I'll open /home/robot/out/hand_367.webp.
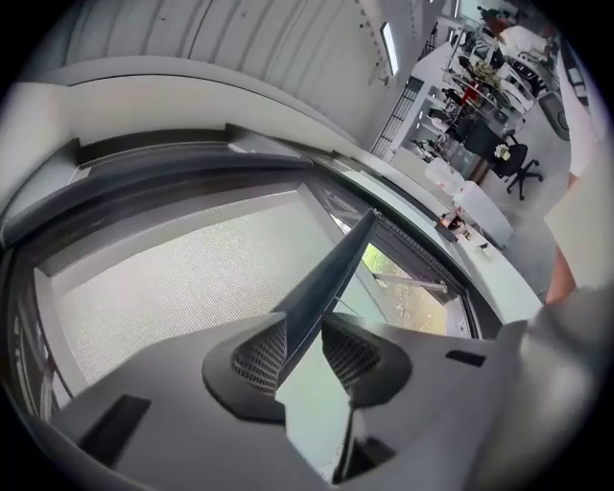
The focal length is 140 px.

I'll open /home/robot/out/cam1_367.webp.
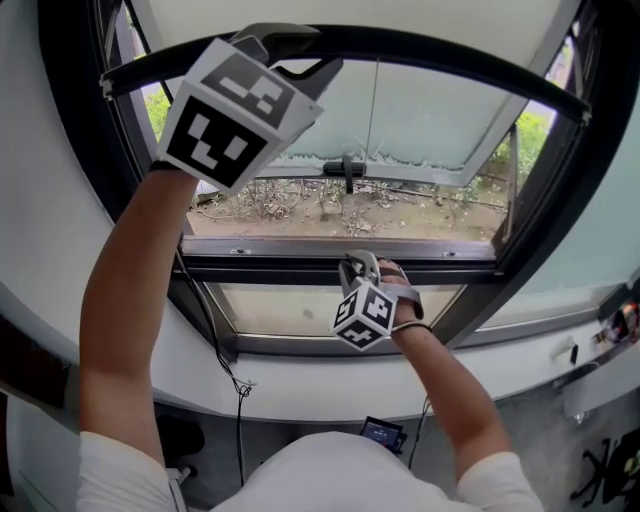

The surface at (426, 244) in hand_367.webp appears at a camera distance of 42.0 cm.
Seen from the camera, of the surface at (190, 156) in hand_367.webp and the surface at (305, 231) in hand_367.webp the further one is the surface at (305, 231) in hand_367.webp.
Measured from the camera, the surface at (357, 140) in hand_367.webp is 287.9 cm away.
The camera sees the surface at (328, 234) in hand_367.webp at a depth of 58.5 cm.
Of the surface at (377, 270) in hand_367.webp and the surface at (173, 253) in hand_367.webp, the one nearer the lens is the surface at (173, 253) in hand_367.webp.
